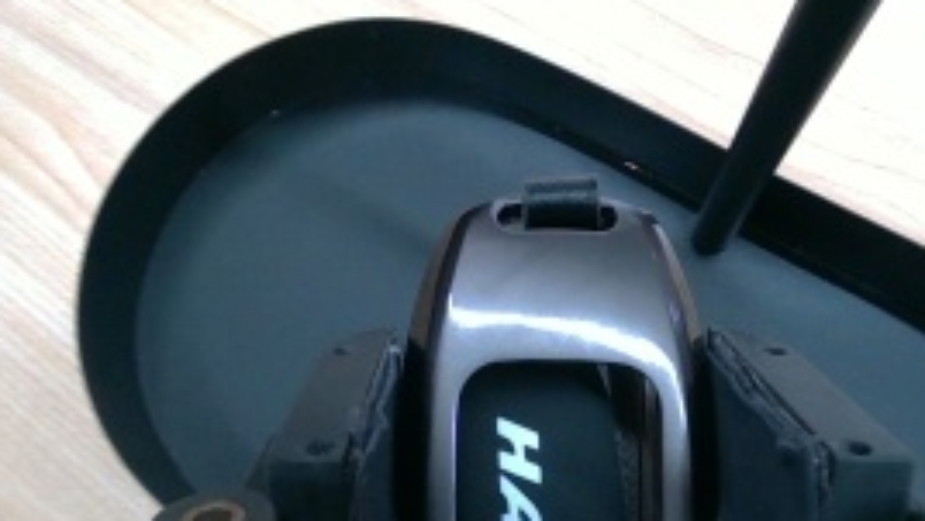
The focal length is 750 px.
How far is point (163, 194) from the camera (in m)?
0.232
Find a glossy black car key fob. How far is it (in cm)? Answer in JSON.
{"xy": [553, 502], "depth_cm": 8.7}
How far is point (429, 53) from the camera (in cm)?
23.1
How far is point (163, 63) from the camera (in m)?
0.253
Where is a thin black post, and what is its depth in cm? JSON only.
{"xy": [795, 70], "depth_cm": 13.2}
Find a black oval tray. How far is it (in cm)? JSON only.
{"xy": [188, 191], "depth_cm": 23.8}
